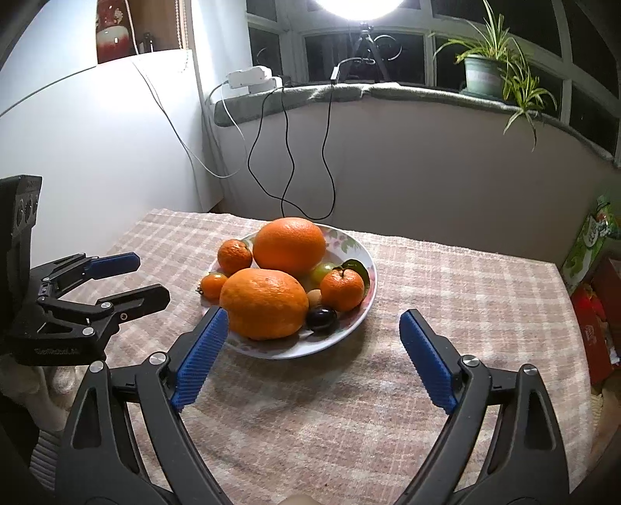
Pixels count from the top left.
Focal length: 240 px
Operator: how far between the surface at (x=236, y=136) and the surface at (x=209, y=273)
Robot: A string stretched from the surface at (x=236, y=136) to the surface at (x=209, y=273) would measure 49.7 centimeters.
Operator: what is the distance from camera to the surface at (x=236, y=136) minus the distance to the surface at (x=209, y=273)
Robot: From the viewpoint, the surface at (x=236, y=136) is farther than the surface at (x=209, y=273) by approximately 35.4 centimeters.
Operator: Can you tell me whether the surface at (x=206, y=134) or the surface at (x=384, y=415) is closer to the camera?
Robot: Of the two, the surface at (x=206, y=134) and the surface at (x=384, y=415), the one nearest the camera is the surface at (x=384, y=415).
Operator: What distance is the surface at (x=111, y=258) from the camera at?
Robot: From where the picture was taken, the surface at (x=111, y=258) is about 16.2 centimeters away.
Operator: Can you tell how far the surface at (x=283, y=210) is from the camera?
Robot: Measured from the camera, the surface at (x=283, y=210) is 69.9 centimeters away.
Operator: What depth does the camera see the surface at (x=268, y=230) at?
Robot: Measured from the camera, the surface at (x=268, y=230) is 23.8 centimeters away.
